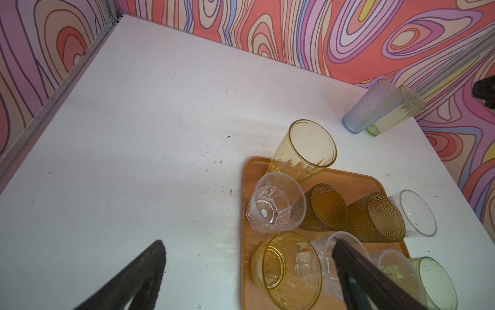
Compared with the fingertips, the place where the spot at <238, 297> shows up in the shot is lower.
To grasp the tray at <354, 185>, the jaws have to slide right.
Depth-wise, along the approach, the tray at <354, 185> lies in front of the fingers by 29.7 centimeters.
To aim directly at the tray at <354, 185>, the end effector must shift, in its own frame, down.
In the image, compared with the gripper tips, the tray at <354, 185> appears higher.
